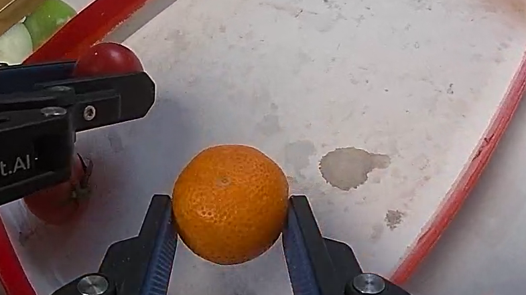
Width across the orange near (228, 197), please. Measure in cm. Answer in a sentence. For the orange near (228, 197), the width is 3.2 cm.
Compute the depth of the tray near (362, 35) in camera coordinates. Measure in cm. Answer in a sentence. Looking through the camera, the tray near (362, 35) is about 20.1 cm away.
